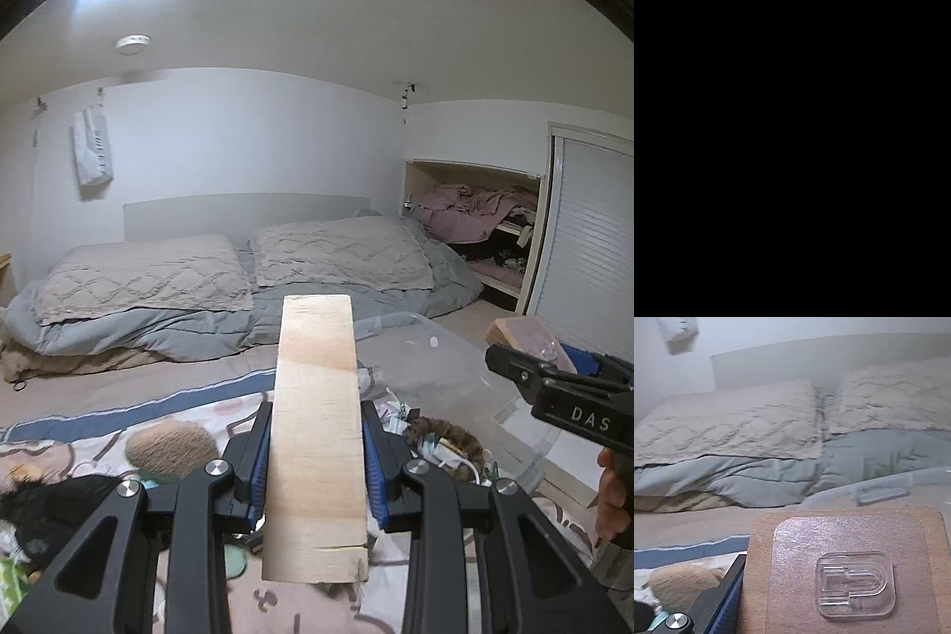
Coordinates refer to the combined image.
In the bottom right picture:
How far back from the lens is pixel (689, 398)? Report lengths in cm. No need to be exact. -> 108 centimetres or so.
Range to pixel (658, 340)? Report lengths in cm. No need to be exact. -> 114 centimetres or so.
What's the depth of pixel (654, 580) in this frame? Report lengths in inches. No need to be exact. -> About 18 inches from the camera.
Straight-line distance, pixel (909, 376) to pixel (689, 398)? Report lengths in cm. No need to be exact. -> approx 79 centimetres
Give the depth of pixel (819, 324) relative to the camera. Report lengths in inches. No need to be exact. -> 44 inches, roughly.
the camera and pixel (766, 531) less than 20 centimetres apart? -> Yes.
